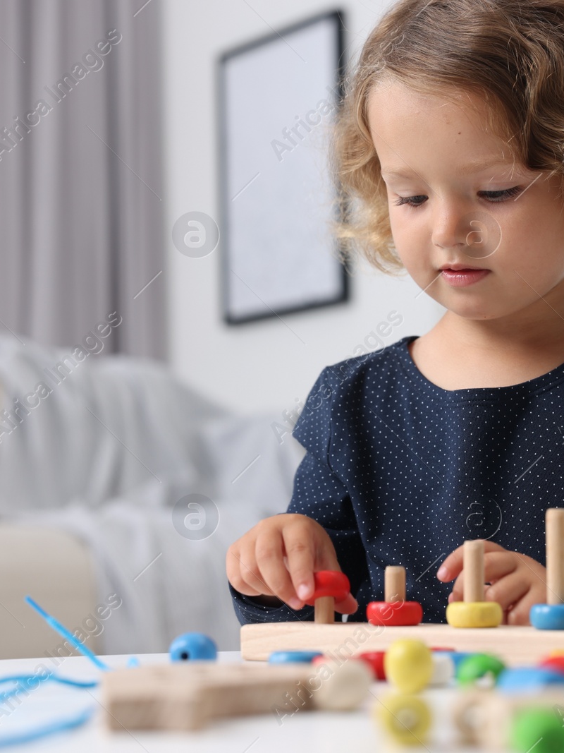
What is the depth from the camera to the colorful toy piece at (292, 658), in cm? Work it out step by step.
Edge pixels: (268, 657), (321, 656)
Actual size parallel to the image plane ≈ 2.5 cm
Size in the image = √((321 − 268)² + (657 − 656)²) = 53 px
Focal length ≈ 1090 px
Depth = focal length × actual size / size in the image = 1090 × 2.5 / 53 = 51.4 cm
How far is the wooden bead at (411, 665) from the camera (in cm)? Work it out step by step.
Edge pixels: (409, 638), (409, 693)
Actual size parallel to the image plane ≈ 2.2 cm
Size in the image = 693 − 638 = 55 px
Depth = focal length × actual size / size in the image = 1090 × 2.2 / 55 = 43.6 cm
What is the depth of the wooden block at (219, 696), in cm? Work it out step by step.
Edge pixels: (102, 696), (311, 696)
Actual size parallel to the image plane ≈ 7.2 cm
Size in the image = 311 − 102 = 209 px
Depth = focal length × actual size / size in the image = 1090 × 7.2 / 209 = 37.6 cm
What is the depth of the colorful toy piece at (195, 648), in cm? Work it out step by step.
Edge pixels: (168, 649), (217, 647)
Actual size parallel to the image plane ≈ 2.4 cm
Size in the image = √((217 − 168)² + (649 − 647)²) = 49 px
Depth = focal length × actual size / size in the image = 1090 × 2.4 / 49 = 53.4 cm
